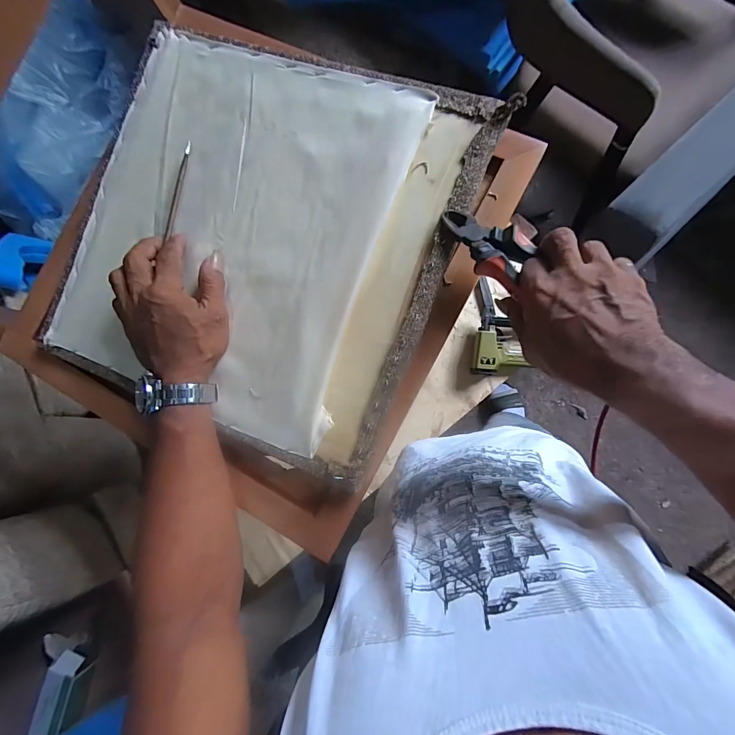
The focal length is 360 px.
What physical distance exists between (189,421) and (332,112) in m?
0.339

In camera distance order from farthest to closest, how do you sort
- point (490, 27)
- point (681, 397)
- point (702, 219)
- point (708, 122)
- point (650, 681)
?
point (702, 219)
point (490, 27)
point (708, 122)
point (681, 397)
point (650, 681)

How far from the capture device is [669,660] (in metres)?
0.167

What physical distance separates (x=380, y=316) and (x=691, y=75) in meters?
0.998

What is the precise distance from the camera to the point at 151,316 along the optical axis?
1.089ft

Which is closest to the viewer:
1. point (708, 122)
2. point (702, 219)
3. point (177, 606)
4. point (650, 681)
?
point (650, 681)

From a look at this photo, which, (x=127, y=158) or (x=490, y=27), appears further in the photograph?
(x=490, y=27)

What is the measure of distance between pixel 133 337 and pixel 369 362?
23.4cm

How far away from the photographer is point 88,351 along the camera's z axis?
0.402m

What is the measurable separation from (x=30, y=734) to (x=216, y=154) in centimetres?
95.0

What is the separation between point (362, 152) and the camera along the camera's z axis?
1.160ft

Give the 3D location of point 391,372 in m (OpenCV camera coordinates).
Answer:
(0.023, 0.004, 0.345)

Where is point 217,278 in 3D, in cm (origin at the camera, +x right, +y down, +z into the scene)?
(-15.3, -9.1, 36.4)

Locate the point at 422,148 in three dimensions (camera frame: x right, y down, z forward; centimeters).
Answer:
(5.4, -21.5, 35.2)

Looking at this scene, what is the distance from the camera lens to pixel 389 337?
13.77 inches

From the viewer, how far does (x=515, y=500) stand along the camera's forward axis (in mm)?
322

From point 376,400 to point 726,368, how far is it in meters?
1.254

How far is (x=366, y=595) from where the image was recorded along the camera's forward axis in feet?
0.945

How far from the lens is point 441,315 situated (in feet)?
1.197

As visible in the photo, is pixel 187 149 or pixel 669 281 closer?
pixel 187 149

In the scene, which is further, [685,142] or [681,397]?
[685,142]

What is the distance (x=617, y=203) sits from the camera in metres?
0.703

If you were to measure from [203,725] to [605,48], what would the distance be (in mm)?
1057
